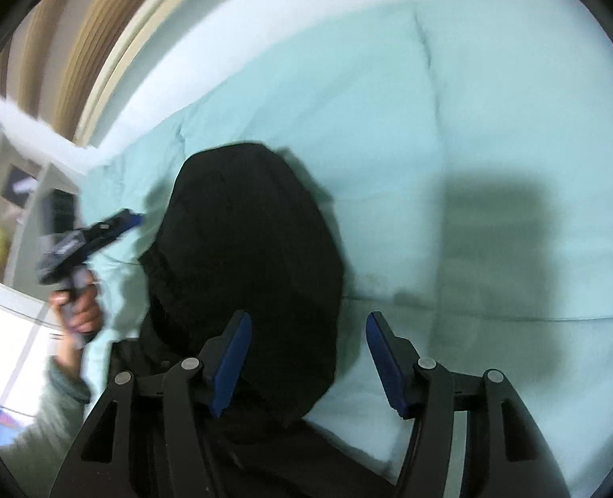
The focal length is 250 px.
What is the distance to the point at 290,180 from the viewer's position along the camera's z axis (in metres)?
0.176

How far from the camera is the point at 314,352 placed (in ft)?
0.491

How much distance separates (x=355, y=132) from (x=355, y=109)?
0.072ft

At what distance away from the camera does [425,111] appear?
139 mm

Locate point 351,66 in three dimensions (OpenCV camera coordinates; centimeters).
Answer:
(3.9, -15.9, 17.0)

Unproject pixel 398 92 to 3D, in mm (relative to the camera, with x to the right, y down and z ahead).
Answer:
(68, -118, 150)

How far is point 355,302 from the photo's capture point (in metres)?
0.157

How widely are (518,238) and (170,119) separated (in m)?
0.520

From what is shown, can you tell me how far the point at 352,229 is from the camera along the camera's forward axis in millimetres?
164

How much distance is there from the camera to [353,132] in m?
0.170

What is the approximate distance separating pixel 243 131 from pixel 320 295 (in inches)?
7.66

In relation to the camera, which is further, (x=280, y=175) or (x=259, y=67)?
(x=259, y=67)

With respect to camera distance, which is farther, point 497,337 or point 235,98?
point 235,98

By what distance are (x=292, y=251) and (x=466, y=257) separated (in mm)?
108

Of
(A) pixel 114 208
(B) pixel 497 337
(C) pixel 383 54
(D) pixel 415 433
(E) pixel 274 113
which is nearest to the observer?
(D) pixel 415 433

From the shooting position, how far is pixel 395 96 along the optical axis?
0.151 m

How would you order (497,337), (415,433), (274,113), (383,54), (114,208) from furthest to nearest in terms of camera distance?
(114,208) → (274,113) → (383,54) → (497,337) → (415,433)

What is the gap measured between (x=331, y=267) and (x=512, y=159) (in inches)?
5.49

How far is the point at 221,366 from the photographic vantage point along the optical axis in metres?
0.073

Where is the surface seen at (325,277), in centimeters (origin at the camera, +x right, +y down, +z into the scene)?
(1.2, 1.8, 15.9)

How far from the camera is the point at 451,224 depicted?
0.125m

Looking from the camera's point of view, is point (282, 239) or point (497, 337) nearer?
point (497, 337)

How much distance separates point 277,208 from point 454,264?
0.119 metres
